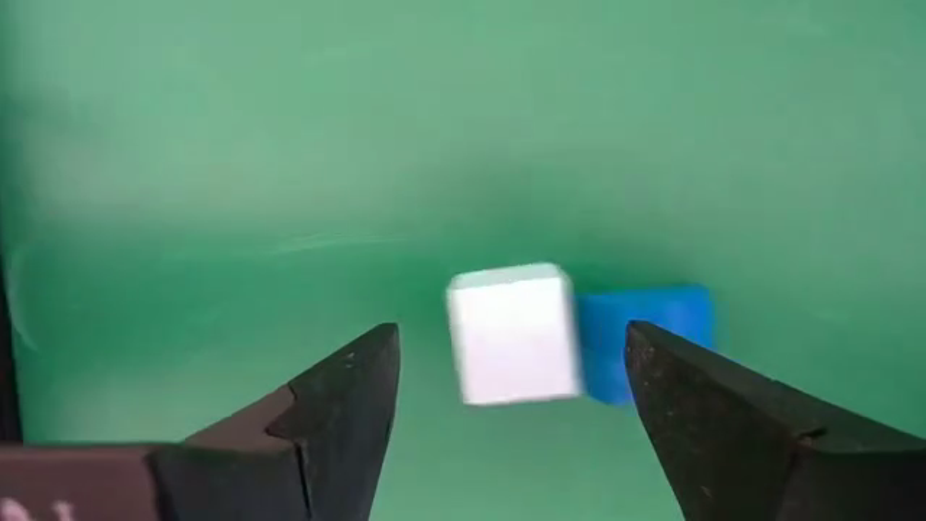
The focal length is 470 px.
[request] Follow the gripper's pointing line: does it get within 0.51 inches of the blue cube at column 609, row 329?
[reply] No.
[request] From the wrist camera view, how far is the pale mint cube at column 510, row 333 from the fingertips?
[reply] 0.3 inches.
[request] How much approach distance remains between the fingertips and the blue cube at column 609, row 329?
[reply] 0.7 inches.
